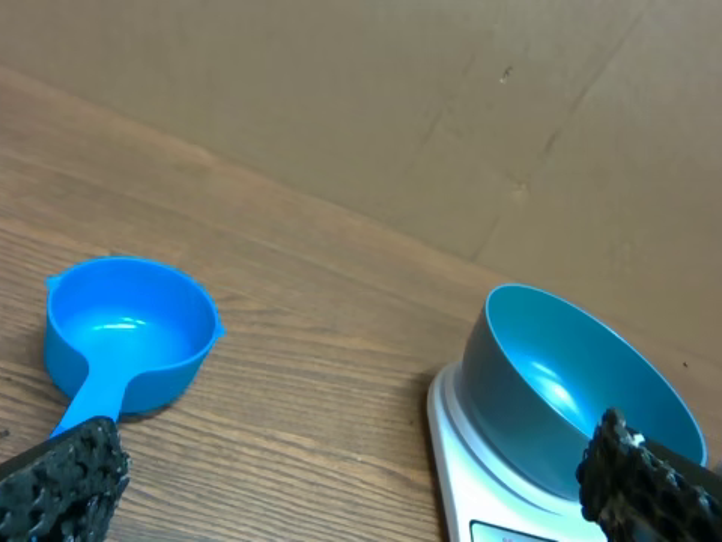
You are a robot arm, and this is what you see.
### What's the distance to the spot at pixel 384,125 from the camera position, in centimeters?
About 58.5 centimeters.

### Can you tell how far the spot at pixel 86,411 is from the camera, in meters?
The depth is 0.205 meters.

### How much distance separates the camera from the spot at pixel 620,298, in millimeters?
I'd estimate 745 millimeters.

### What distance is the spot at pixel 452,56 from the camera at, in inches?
About 21.7 inches from the camera.

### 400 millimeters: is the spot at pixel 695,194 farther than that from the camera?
yes

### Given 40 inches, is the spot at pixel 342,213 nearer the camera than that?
yes

